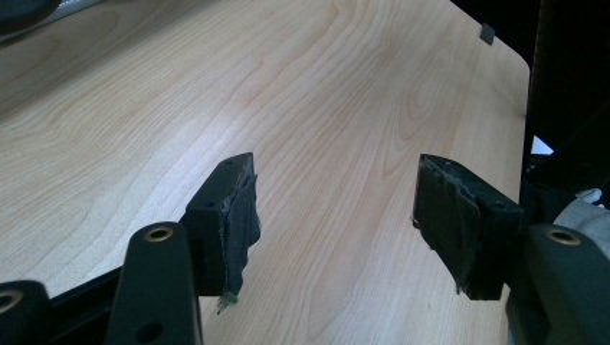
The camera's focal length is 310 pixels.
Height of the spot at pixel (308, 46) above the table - 0.0 in.
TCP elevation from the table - 3.3 in.
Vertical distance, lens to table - 6.8 in.
